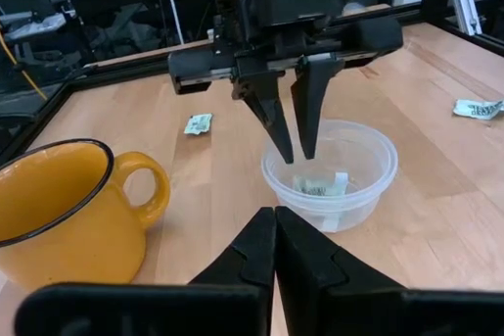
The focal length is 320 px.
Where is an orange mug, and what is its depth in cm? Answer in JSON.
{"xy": [54, 222], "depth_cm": 18.8}
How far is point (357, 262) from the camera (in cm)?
6.6
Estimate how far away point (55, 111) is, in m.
0.583
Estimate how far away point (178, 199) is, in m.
0.332
